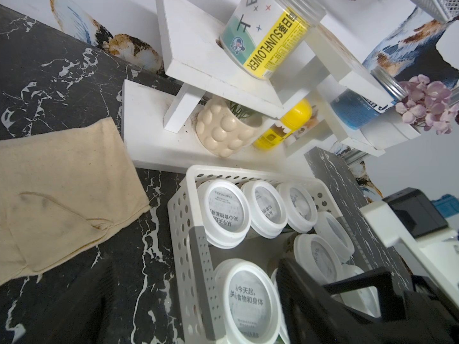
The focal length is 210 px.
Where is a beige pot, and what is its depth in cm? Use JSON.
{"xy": [222, 132], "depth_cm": 33.4}
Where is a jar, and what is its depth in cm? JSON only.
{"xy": [273, 17], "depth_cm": 21.4}
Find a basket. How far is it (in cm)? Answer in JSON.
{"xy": [199, 300], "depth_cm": 18.8}
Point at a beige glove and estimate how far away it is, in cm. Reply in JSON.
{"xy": [6, 206], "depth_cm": 18.6}
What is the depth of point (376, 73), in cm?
33.7
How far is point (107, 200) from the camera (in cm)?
23.7
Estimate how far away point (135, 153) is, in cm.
28.7
